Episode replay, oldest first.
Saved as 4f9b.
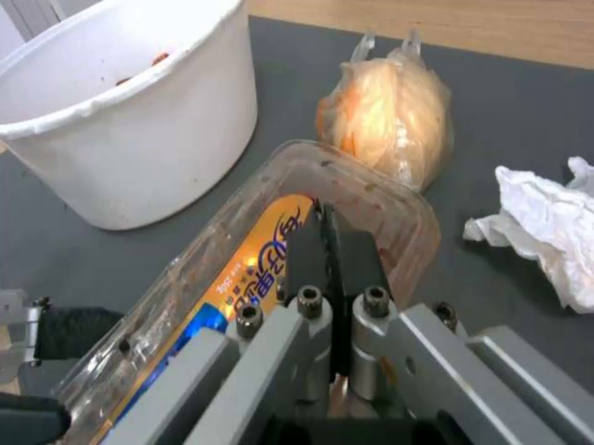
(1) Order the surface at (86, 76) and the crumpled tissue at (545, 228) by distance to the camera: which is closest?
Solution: crumpled tissue at (545, 228)
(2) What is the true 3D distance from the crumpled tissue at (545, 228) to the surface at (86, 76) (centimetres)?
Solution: 40.7
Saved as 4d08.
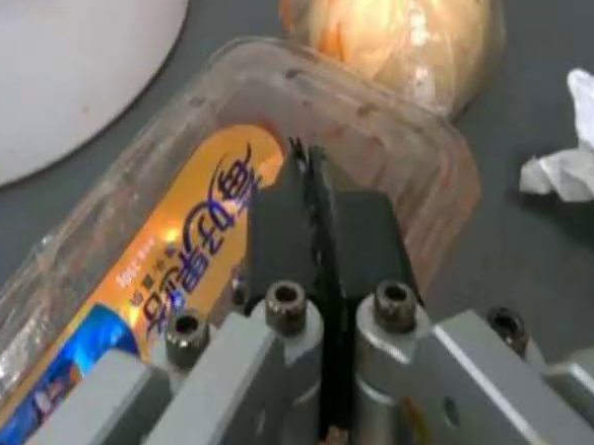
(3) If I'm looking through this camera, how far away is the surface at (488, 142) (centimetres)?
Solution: 19.9
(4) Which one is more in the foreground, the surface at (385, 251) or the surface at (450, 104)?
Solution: surface at (385, 251)
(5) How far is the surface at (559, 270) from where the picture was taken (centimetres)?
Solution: 16.8
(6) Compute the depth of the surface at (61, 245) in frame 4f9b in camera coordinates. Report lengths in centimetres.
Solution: 25.6
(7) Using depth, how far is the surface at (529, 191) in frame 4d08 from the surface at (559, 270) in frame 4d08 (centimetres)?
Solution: 2.6
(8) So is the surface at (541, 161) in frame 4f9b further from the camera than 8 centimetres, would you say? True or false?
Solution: True.
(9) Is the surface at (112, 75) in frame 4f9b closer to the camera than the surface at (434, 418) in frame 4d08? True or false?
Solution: False.
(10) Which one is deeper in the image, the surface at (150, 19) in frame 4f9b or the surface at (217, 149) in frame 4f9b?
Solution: surface at (150, 19) in frame 4f9b
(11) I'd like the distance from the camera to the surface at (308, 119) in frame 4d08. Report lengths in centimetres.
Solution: 17.9
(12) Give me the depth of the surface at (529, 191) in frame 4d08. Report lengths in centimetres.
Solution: 18.4
